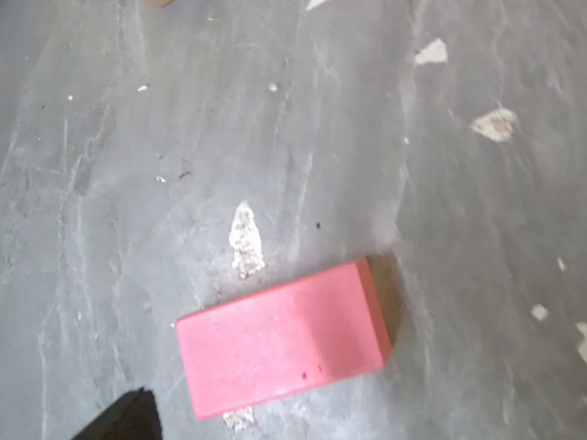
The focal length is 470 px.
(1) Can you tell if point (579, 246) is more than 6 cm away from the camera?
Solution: yes
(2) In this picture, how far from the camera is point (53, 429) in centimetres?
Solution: approx. 19.3 cm
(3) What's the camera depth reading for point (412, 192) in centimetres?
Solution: approx. 14.7 cm
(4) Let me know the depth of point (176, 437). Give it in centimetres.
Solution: approx. 17.7 cm
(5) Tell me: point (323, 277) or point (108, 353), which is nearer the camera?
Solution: point (323, 277)
